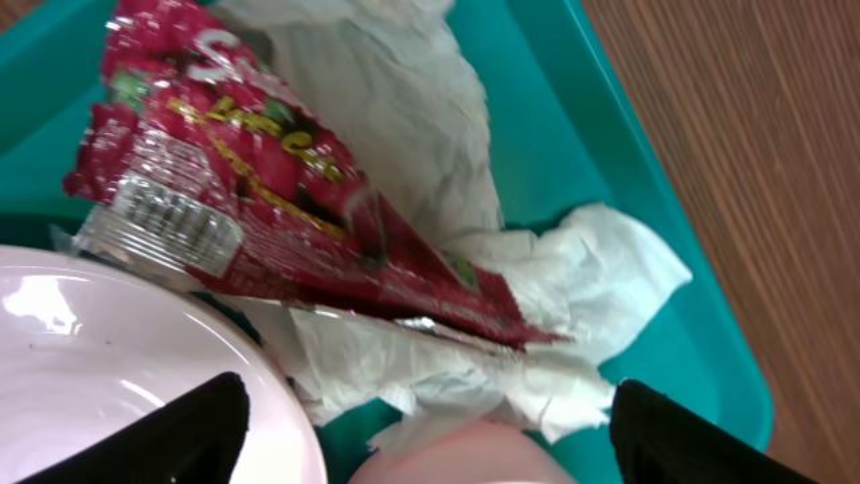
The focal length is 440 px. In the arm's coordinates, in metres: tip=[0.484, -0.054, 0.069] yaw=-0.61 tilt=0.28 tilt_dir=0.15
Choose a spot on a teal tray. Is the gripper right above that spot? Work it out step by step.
Teal tray: at (574, 159)
Where the gripper would land: (406, 333)
Offset right in the image ≈ 0.067 m
Offset up in the image ≈ 0.046 m
Image right, in the arm's axes = (cos(yaw), sin(yaw)) = (cos(-0.61), sin(-0.61)) = (0.820, -0.573)
Image up, in the arm's axes = (-sin(yaw), cos(yaw)) = (0.573, 0.820)
Move = offset right × image right + offset up × image up = 0.067 × (0.820, -0.573) + 0.046 × (0.573, 0.820) = (0.081, -0.001) m
New position = tip + move = (0.484, -0.054) + (0.081, -0.001) = (0.565, -0.055) m
Length of the move = √(0.081² + (-0.001)²) = 0.081 m
Lined up (within 0.02 m)? 0.081 ≥ 0.02, so no
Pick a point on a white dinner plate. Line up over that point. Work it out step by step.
White dinner plate: at (112, 344)
Where the gripper would land: (406, 333)
Offset right in the image ≈ -0.095 m
Offset up in the image ≈ -0.015 m
Image right, in the arm's axes = (cos(yaw), sin(yaw)) = (cos(-0.61), sin(-0.61)) = (0.820, -0.573)
Image up, in the arm's axes = (-sin(yaw), cos(yaw)) = (0.573, 0.820)
Move = offset right × image right + offset up × image up = -0.095 × (0.820, -0.573) + (-0.015) × (0.573, 0.820) = (-0.086, 0.042) m
New position = tip + move = (0.484, -0.054) + (-0.086, 0.042) = (0.398, -0.012) m
Length of the move = √((-0.086)² + 0.042²) = 0.096 m
Already lined up (within 0.02 m)? 0.096 ≥ 0.02, so no
